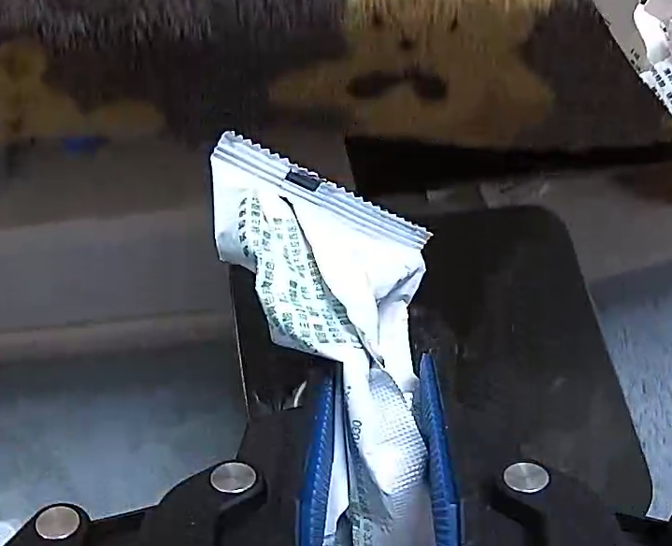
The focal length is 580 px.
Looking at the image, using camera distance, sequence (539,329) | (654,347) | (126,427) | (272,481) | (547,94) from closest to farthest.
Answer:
(272,481), (547,94), (539,329), (126,427), (654,347)

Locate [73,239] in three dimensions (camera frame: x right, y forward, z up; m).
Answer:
(-0.153, 0.310, 0.017)

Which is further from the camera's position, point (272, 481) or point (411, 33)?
point (411, 33)

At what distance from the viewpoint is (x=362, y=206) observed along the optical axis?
12.9 centimetres

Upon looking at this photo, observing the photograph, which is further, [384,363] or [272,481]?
[384,363]

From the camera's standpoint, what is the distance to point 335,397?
0.108 meters

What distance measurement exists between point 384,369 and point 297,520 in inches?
1.70

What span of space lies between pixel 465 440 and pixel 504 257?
237 mm

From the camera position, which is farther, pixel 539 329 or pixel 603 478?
pixel 539 329

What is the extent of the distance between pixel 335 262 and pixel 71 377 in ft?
1.443

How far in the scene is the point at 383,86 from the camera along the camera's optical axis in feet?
0.692

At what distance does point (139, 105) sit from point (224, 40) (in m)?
0.043

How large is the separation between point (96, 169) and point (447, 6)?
21.9 centimetres

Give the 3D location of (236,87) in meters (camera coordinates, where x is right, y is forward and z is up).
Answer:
(-0.036, 0.194, 0.065)

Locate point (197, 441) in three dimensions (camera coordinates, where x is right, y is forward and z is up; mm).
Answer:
(-120, 471, -146)

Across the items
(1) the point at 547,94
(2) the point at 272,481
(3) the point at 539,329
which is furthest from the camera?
(3) the point at 539,329

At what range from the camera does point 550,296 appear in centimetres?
30.0

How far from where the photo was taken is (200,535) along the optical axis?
0.216ft

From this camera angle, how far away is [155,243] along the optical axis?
33.2 centimetres

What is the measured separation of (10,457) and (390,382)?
0.471 m

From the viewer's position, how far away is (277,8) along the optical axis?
166mm

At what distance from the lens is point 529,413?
27.3 cm

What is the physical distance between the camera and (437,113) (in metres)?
0.233
